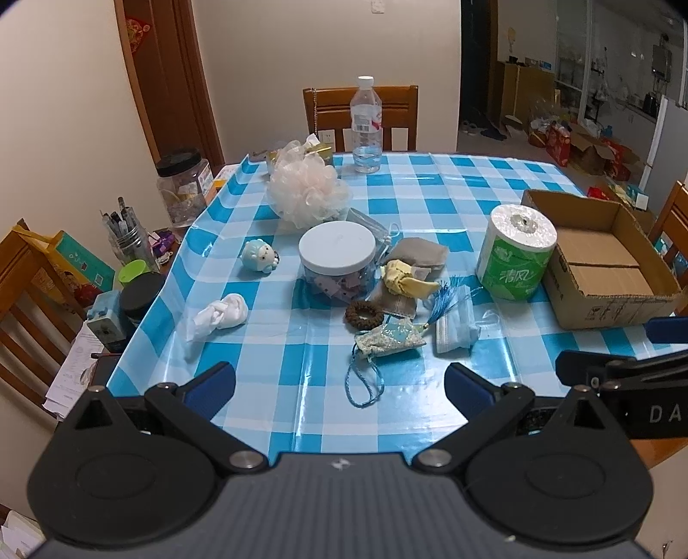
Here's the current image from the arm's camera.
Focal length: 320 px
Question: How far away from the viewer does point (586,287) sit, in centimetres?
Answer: 39 cm.

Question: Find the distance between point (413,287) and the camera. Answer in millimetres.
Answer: 388 mm.

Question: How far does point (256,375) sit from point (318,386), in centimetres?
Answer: 7 cm.

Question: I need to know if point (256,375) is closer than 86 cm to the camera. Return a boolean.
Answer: True

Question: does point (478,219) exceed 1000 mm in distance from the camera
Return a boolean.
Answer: False

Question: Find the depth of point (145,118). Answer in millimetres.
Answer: 1214 mm.

